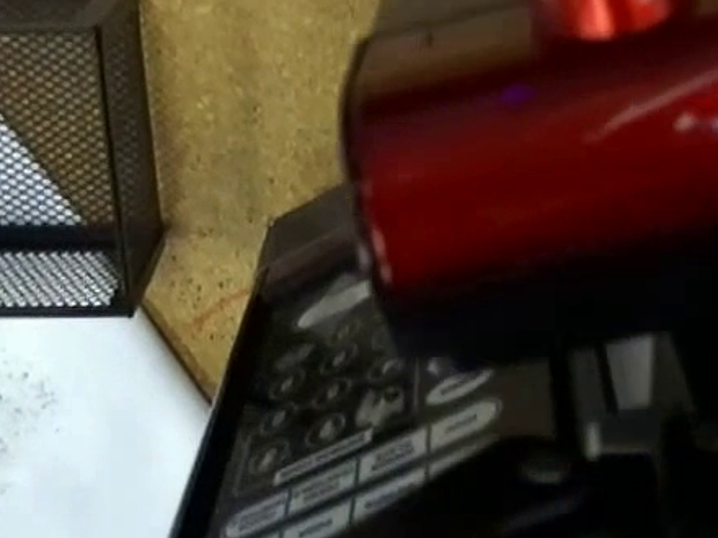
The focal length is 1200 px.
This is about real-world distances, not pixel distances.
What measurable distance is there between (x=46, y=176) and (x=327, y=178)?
101mm

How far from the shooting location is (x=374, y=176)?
12.5cm

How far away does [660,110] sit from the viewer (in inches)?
4.60

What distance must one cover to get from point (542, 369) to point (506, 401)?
0.01m

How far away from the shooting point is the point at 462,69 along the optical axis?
126 mm

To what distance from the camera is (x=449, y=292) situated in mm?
125

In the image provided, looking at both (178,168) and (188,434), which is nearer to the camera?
(178,168)

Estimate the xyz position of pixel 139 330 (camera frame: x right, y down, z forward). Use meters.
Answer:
(-0.083, 0.023, 0.475)

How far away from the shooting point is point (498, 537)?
10.9 centimetres

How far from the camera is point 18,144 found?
446 mm

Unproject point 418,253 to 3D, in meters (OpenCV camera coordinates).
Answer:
(0.006, -0.002, 0.124)

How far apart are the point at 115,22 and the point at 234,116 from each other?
62 mm

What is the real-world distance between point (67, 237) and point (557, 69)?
0.36 m

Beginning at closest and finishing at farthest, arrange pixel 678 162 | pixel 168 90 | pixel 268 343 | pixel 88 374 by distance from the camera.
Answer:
pixel 678 162 → pixel 268 343 → pixel 168 90 → pixel 88 374

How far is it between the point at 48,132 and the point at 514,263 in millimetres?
348

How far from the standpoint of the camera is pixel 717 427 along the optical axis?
12.8 centimetres

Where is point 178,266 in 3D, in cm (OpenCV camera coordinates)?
(-6.7, -0.1, 46.7)

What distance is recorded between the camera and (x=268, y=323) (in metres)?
0.36

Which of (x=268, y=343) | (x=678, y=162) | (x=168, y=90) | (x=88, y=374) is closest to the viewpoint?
(x=678, y=162)

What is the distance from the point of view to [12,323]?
480mm

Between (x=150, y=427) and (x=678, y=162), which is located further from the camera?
(x=150, y=427)

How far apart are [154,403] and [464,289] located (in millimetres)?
381

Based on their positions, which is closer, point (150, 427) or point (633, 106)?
point (633, 106)
